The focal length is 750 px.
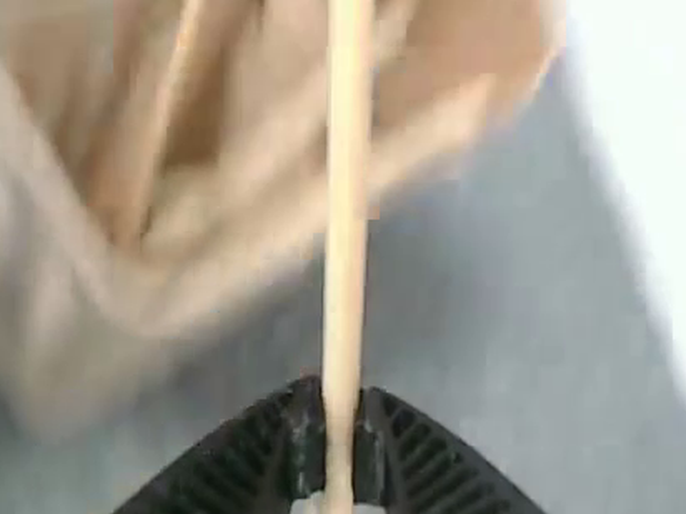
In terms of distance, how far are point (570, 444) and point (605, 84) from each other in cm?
21.3

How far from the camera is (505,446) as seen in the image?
39.9 cm

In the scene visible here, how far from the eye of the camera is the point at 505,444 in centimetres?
40.0

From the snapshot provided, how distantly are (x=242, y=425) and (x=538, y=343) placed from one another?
1.140 ft

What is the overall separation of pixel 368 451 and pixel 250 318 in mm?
245

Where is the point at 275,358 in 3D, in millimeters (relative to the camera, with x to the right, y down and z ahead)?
(-32, 48, 356)

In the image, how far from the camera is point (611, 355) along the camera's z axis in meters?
0.46

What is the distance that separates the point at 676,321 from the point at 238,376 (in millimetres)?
273

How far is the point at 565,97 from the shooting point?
0.47 meters

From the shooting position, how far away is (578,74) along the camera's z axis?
1.517 ft

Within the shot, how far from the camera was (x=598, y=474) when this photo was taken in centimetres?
42.2

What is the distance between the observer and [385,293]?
0.40 m

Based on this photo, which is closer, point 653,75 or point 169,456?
point 169,456

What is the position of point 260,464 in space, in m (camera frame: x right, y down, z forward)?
(-0.012, 0.030, 0.108)

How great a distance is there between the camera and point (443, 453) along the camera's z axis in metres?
0.11

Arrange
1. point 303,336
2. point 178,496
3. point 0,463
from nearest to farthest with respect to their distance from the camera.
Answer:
point 178,496 < point 0,463 < point 303,336

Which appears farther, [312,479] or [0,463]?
[0,463]
